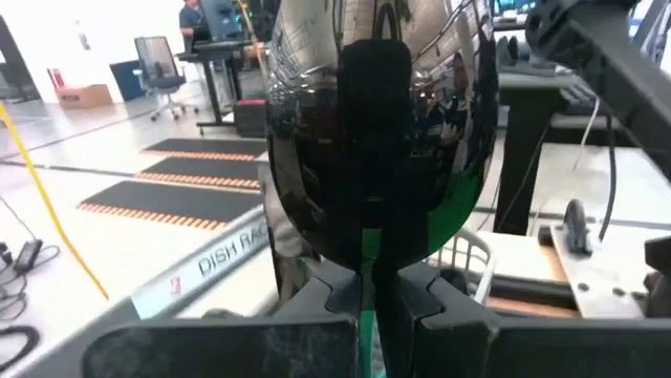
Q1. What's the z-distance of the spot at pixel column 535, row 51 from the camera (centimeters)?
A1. 37.5 cm

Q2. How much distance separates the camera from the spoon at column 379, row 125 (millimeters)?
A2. 66 mm

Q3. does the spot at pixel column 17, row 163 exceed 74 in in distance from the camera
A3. yes

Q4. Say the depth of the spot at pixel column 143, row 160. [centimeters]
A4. 330.0 cm

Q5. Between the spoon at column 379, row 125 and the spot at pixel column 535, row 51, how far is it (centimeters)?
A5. 40.1 cm

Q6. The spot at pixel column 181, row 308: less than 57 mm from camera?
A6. no

